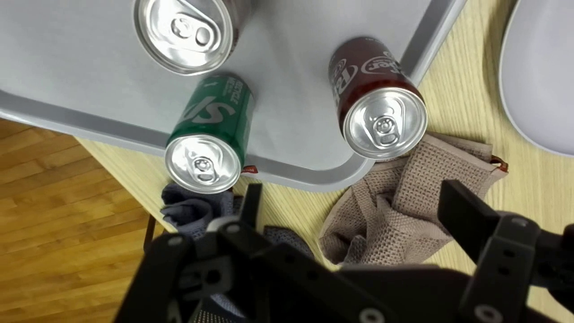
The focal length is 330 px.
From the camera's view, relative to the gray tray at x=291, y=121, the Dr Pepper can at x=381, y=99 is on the right.
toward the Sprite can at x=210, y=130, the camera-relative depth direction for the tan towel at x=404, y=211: closer
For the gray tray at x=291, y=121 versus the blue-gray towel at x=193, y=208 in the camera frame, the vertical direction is up.
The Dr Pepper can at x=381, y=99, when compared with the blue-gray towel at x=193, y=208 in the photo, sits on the right.
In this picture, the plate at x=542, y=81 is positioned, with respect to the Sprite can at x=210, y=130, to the right.
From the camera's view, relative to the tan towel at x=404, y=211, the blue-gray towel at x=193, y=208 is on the left.
